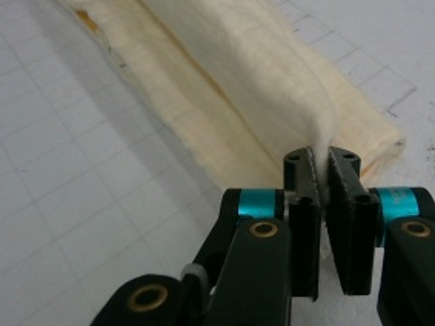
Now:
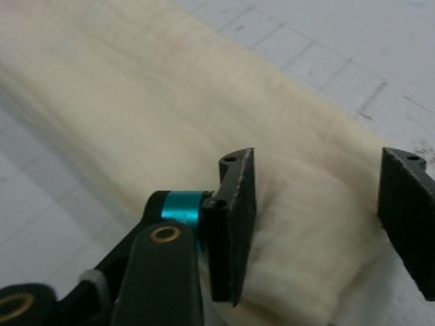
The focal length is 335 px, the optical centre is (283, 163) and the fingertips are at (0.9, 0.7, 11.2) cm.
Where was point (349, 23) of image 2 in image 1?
[392, 36]
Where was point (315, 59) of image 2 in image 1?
[356, 62]
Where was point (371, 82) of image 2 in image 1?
[402, 86]
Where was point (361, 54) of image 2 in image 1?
[398, 63]
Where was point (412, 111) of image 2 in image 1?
out of view
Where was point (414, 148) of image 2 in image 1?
[430, 145]
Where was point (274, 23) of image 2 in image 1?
[326, 30]
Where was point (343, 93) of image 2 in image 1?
[376, 92]
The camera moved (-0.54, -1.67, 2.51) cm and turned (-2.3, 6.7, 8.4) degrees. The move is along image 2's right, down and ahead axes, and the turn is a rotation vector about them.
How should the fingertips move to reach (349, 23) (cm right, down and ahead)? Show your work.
In image 1: (392, 36)
Lens distortion: small
Corrected for the turn = (392, 36) rotated by (2.3, -6.7, -8.4) degrees = (331, 12)
Shift in x = 331 − 349 = -18 px
Pixels from centre = 331 − 283 = 48 px
Depth = (focal length × move right − pixels from centre × move ahead) ÷ shift = (335 × (-0.54) − 48 × 2.51) ÷ (-18) = (-180.9 − 120.48) ÷ (-18) = -301.38 ÷ (-18) = 16.7 cm
Right of the camera = (x − centre x) × depth ÷ focal length = (349 − 283) × 16.7 ÷ 335 = 3.3 cm
Down from the camera = (y − centre y) × depth ÷ focal length = (23 − 163) × 16.7 ÷ 335 = -7.0 cm
From the fingertips = (right, down, depth) − fingertips = (3.3, -7.0, 16.7) − (0.9, 0.7, 11.2) = (2.4, -7.7, 5.5) cm
Is that point where the fingertips would close? no
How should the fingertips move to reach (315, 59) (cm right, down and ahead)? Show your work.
In image 1: (356, 62)
Lens distortion: small
Corrected for the turn = (356, 62) rotated by (2.3, -6.7, -8.4) degrees = (300, 42)
Shift in y = 42 − 59 = -17 px
Pixels from centre = 42 − 163 = -121 px
Depth = (focal length × move down − pixels from centre × move ahead) ÷ shift = (335 × (-1.67) − (-121) × 2.51) ÷ (-17) = (-559.45 − (-303.71)) ÷ (-17) = -255.74 ÷ (-17) = 15.0 cm
Right of the camera = (x − centre x) × depth ÷ focal length = (315 − 283) × 15.0 ÷ 335 = 1.4 cm
Down from the camera = (y − centre y) × depth ÷ focal length = (59 − 163) × 15.0 ÷ 335 = -4.7 cm
From the fingertips = (right, down, depth) − fingertips = (1.4, -4.7, 15.0) − (0.9, 0.7, 11.2) = (0.5, -5.4, 3.8) cm
Is that point where the fingertips would close? no
